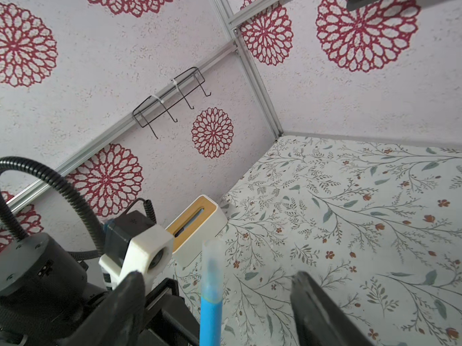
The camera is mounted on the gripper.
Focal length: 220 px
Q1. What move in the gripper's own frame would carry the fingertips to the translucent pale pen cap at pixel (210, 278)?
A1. 0.004 m to the left, then 0.043 m down, then 0.034 m forward.

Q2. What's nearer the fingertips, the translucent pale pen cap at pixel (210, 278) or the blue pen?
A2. The translucent pale pen cap.

